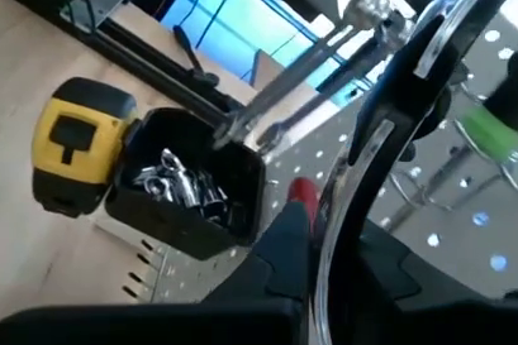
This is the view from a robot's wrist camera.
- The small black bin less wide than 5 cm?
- Nope
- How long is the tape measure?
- Around 9.8 cm, longest side.
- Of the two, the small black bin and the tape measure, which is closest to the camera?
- The closer one is the tape measure.
